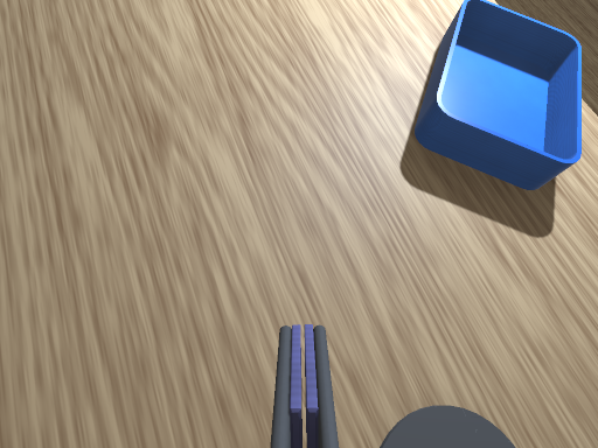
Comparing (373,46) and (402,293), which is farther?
(373,46)

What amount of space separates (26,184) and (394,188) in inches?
9.84

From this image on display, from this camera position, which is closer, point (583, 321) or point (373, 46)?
point (583, 321)

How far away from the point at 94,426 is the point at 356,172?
0.737 ft

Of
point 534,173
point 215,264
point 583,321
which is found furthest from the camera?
point 534,173

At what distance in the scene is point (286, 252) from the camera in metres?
0.24

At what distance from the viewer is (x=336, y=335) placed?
221mm

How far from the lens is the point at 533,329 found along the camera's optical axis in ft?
0.80

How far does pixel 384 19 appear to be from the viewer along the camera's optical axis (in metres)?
0.36

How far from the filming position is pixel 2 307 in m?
0.20

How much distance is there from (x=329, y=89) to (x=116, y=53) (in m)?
0.17

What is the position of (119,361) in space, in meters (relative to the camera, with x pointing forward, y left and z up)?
(0.196, 0.097, -0.074)

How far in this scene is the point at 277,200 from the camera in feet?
0.84

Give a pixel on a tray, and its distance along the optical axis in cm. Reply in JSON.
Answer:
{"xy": [505, 96], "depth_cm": 33.8}

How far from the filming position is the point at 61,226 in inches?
8.78

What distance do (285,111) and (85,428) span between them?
0.24 metres

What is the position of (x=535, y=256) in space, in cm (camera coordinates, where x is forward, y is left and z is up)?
(26.9, -17.5, -2.4)

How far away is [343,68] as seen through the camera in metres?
0.32
